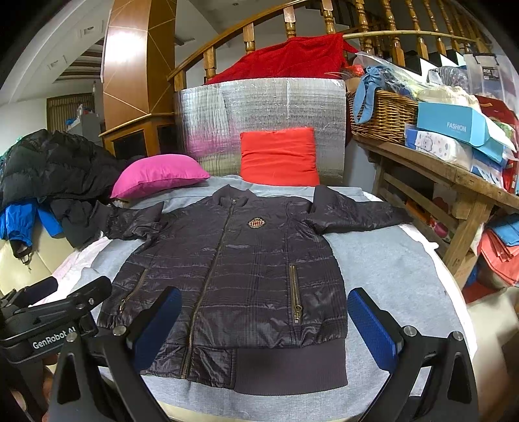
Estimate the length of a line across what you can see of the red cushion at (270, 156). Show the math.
Actual size ≈ 39.1 cm
Edges: (241, 156), (315, 156)
Size in the image = 315 - 241 = 74 px
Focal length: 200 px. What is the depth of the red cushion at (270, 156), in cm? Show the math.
Distance from the camera = focal length · actual size / size in the image = 200 · 39.1 / 74 = 105.7 cm
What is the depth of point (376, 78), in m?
0.515
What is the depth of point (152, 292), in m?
0.358
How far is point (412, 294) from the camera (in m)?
0.313
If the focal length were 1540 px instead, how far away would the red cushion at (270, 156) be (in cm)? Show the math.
Distance from the camera = focal length · actual size / size in the image = 1540 · 39.1 / 74 = 813.7 cm
